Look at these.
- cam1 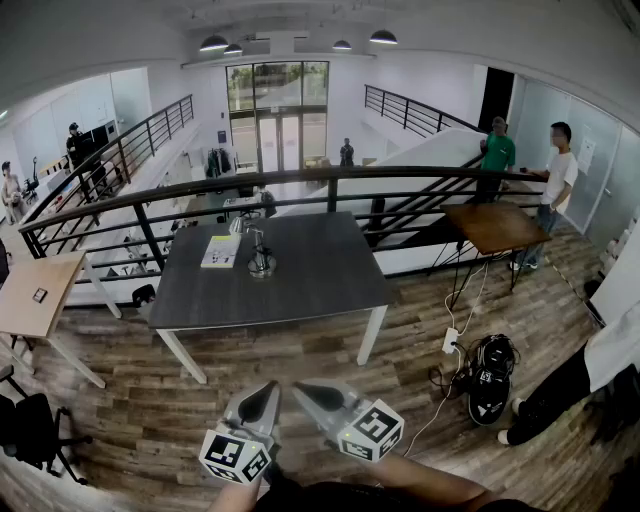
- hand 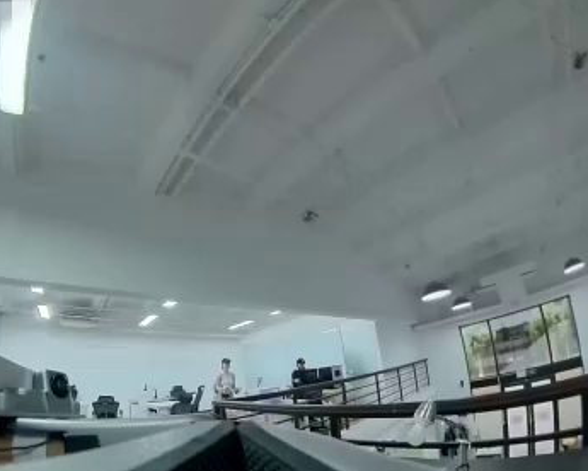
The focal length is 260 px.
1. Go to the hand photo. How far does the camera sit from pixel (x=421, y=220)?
Pixel (x=421, y=220) sits about 4.47 m away.
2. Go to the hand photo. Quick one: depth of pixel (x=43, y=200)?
Approximately 1.83 m.
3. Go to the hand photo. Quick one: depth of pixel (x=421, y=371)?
5.56 m.
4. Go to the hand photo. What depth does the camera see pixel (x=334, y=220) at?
Close to 4.21 m.
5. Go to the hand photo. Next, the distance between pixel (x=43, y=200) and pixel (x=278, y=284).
Roughly 2.96 m in a straight line.
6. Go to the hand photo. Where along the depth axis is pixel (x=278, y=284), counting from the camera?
It's roughly 3.46 m from the lens.
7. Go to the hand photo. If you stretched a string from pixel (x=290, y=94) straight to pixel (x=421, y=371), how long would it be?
Straight line: 6.35 m.
